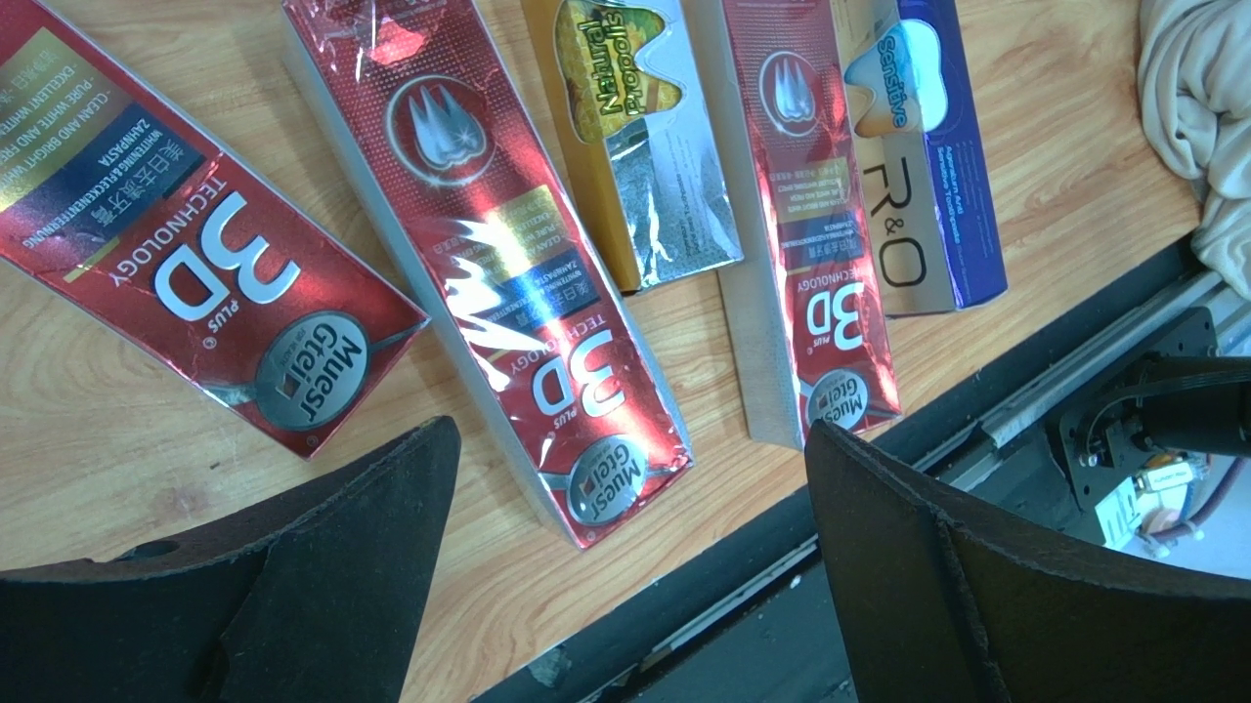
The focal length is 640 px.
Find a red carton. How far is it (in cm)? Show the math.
Location: (145, 226)
Edge pixels: (95, 315), (226, 149)
Apparent span = √((226 - 95)² + (315 - 149)²) = 211 px
True span ≈ 5.5 cm
Distance from the camera = focal length × true span / apparent span = 640 × 5.5 / 211 = 16.7 cm
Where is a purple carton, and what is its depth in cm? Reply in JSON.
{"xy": [901, 47], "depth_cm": 27.8}
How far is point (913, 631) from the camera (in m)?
0.093
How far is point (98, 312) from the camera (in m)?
0.161
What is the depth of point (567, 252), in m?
0.219
